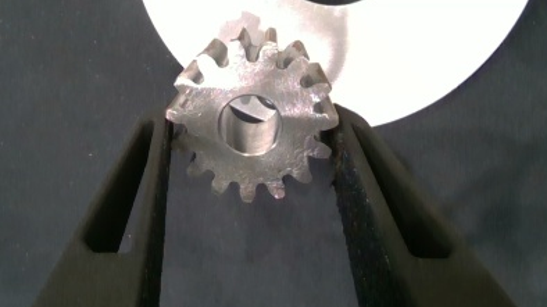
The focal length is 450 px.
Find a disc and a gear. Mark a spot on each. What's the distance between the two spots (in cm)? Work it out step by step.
Disc: at (400, 43), depth ~ 15.1 cm
Gear: at (253, 127), depth ~ 12.8 cm
Offset in the image plane ~ 5.9 cm
Depth offset = 15.1 - 12.8 = 2.3 cm
Distance = sqrt(offset in the image plane**2 + depth offset**2) = sqrt(5.9**2 + 2.3**2) = 6.3 cm
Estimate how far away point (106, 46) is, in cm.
16.2
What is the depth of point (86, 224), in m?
0.081
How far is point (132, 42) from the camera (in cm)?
16.2
